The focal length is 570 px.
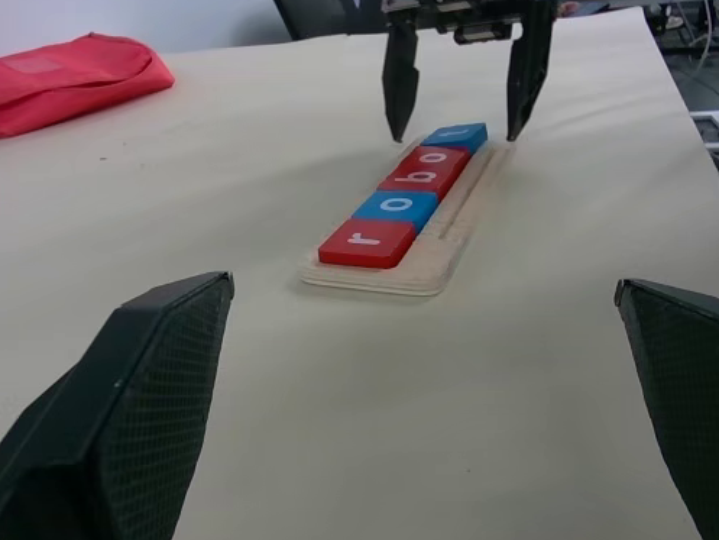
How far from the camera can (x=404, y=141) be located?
344 millimetres

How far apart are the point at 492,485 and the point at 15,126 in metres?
0.549

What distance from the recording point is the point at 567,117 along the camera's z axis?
344mm

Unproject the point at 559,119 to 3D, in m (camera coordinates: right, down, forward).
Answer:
(0.124, -0.094, 0.343)

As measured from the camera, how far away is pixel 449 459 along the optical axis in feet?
0.447

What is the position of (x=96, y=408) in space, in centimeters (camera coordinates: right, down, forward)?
(-2.8, 1.5, 6.1)

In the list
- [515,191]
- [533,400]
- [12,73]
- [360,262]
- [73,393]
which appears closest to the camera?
[73,393]

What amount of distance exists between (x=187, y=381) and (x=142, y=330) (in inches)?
0.49

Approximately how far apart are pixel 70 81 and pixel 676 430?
0.605 meters

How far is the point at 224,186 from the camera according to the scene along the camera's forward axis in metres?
0.332

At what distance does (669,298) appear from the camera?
8.4cm

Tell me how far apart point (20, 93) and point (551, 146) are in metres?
0.472

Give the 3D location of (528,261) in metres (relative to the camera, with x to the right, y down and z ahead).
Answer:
(0.065, -0.003, 0.214)

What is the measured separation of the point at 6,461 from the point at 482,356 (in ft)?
0.437

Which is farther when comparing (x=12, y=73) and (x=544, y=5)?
(x=12, y=73)

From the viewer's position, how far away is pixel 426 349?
17.8 centimetres

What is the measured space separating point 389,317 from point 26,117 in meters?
0.478

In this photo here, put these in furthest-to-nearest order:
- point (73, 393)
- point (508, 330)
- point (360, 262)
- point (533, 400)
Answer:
point (360, 262)
point (508, 330)
point (533, 400)
point (73, 393)

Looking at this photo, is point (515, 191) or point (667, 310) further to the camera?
point (515, 191)

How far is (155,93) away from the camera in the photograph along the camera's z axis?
616 mm

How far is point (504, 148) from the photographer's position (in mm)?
304

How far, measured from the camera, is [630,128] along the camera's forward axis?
317 millimetres

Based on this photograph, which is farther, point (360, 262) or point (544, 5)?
point (544, 5)
